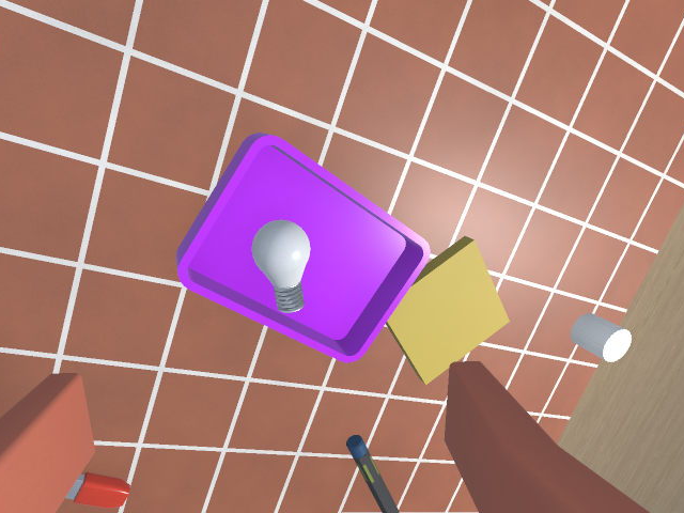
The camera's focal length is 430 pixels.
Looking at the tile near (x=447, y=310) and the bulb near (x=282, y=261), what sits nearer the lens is the bulb.
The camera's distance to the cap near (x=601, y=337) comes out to 30.4 centimetres.
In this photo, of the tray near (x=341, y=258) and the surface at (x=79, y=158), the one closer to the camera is the surface at (x=79, y=158).
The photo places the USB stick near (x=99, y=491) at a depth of 21.1 centimetres.
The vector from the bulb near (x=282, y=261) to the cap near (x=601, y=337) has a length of 23.4 centimetres.
